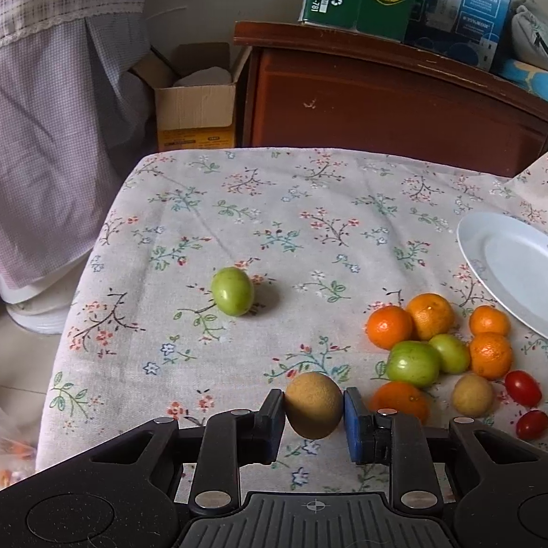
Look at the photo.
**how wide is the lone green fruit @ (233,291), more than 2 inches?**
no

**Hey, which is nearer the camera, the lone green fruit @ (233,291) or the floral tablecloth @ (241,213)?**
the lone green fruit

**What's the distance from my viewpoint to the tan round fruit @ (314,404)?**
5.4 inches

